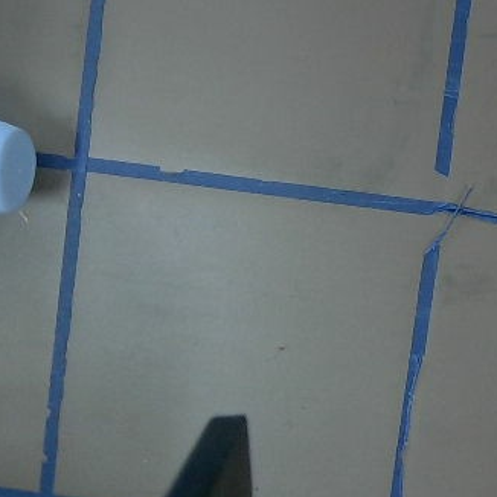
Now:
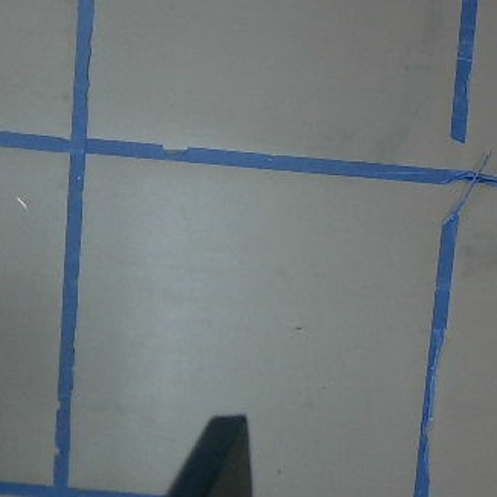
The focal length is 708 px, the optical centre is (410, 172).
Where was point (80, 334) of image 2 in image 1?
[72, 345]
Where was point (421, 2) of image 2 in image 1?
[412, 40]
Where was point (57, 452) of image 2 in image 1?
[44, 458]
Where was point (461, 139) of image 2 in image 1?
[445, 172]
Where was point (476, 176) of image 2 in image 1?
[458, 208]
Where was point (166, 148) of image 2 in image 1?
[164, 170]
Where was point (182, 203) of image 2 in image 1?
[175, 223]
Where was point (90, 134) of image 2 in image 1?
[92, 154]
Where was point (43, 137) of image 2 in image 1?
[47, 155]
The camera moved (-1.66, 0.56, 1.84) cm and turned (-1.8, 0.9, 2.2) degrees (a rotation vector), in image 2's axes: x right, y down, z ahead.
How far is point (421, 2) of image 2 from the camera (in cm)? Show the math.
In image 1: (412, 40)
Lens distortion: small
With the camera's turn undone = (412, 40) rotated by (1.8, -0.9, -2.2) degrees = (395, 17)
Disparity in x = 395 - 421 = -26 px
Pixels from centre = 395 - 410 = -15 px
Depth = (focal length * move right - pixels from centre * move ahead) / disparity = (708 * (-1.66) - (-15) * 1.84) / (-26) = (-1175.28 - (-27.6)) / (-26) = -1147.68 / (-26) = 44.1 cm
